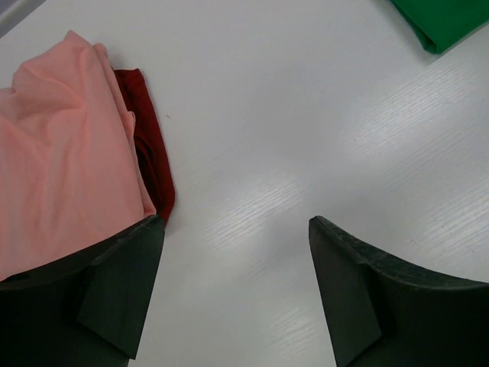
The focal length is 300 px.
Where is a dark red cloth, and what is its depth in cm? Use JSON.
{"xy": [148, 139], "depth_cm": 34.7}
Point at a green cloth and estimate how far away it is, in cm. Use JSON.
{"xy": [440, 23], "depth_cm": 29.1}
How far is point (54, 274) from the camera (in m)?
0.078
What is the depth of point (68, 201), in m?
0.319
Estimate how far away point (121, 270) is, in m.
0.101
